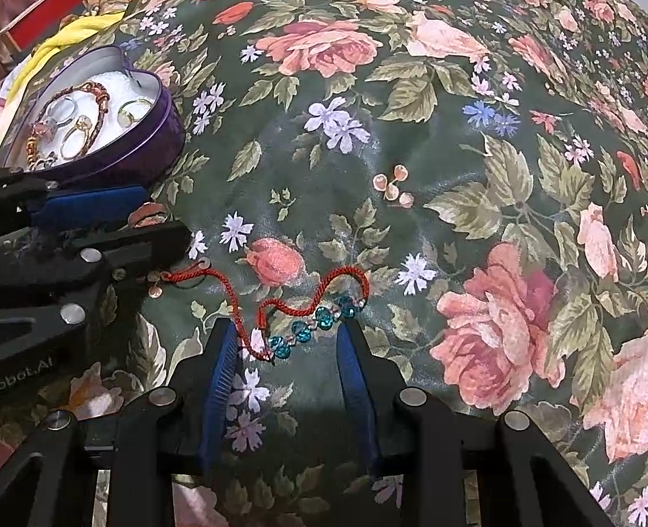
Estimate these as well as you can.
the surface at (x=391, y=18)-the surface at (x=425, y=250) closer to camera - The surface at (x=425, y=250).
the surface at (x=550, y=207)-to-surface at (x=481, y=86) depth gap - 2.8 cm.
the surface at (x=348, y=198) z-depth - 13.6 cm.
